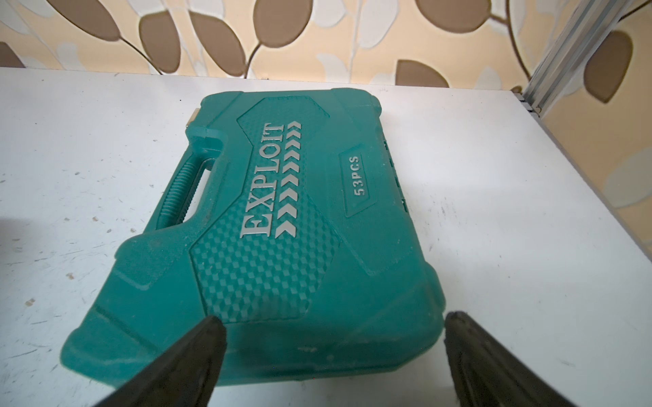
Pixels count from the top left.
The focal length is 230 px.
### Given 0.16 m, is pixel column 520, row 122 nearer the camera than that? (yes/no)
No.

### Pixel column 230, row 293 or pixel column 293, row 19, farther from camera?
pixel column 293, row 19

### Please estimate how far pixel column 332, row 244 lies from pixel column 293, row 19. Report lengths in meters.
0.366

